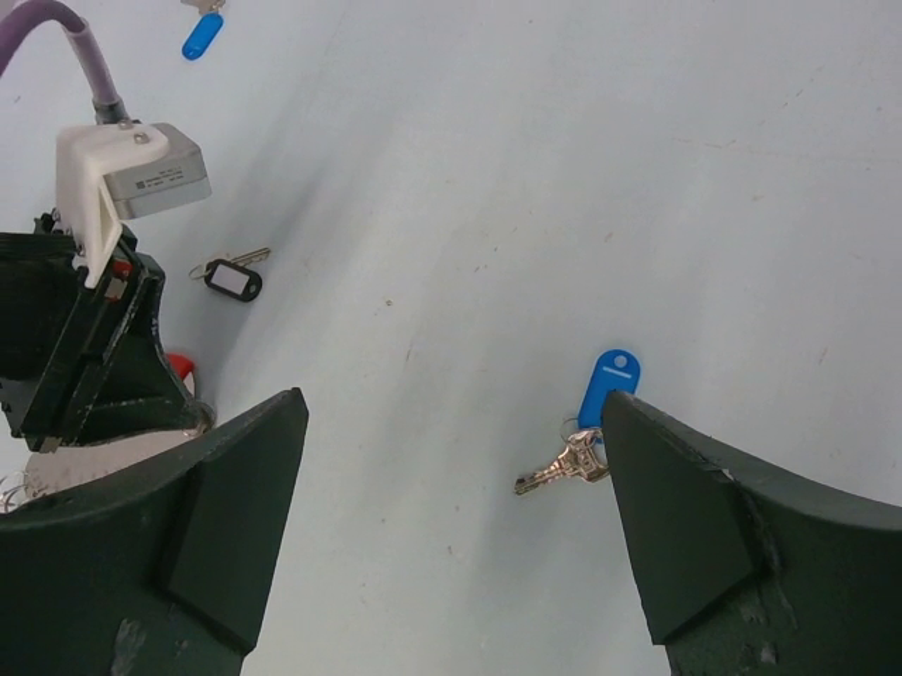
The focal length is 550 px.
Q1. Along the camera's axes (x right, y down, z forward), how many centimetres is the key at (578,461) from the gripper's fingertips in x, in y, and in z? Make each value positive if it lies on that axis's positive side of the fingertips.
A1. (6.0, 4.2, 12.0)

